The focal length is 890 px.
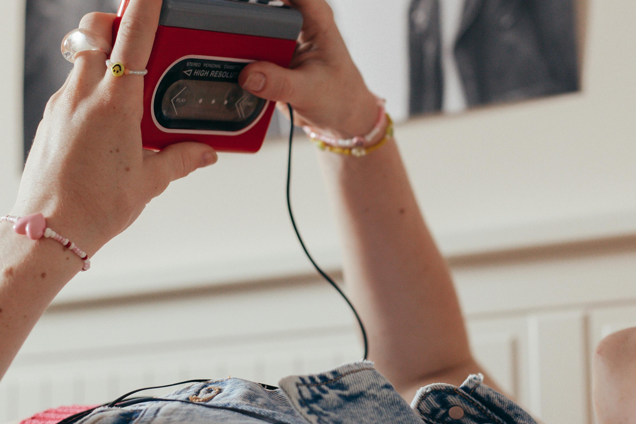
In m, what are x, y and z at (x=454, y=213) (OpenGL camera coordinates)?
(0.21, 0.00, -1.38)

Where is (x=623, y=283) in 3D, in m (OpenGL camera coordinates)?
(0.42, -0.10, -1.21)

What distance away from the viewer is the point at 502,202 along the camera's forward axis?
1.35m

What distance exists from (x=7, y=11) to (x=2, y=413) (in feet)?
2.60

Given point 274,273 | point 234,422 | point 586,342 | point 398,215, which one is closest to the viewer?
point 234,422

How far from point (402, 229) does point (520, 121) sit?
458 mm

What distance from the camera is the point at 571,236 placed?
1.22 meters

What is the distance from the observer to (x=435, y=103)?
1.39 meters

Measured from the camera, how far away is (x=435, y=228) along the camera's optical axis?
138 cm

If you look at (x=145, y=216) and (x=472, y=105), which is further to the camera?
(x=145, y=216)

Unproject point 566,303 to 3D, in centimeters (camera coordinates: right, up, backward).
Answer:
(35, -13, -124)

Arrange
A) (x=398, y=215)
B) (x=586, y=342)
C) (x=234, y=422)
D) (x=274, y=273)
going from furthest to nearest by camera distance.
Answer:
(x=274, y=273)
(x=586, y=342)
(x=398, y=215)
(x=234, y=422)

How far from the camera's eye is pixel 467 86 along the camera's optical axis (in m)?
1.37

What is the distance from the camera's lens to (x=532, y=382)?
1.26 meters

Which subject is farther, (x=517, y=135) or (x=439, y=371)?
(x=517, y=135)

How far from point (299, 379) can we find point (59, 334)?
111cm

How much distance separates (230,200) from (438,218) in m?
0.39

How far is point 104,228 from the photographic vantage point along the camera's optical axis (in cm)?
68

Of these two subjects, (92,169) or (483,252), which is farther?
(483,252)

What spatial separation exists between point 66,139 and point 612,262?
817 millimetres

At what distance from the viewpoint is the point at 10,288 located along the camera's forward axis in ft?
2.06

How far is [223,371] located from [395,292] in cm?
60

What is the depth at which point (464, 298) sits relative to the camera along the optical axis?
1.33 m
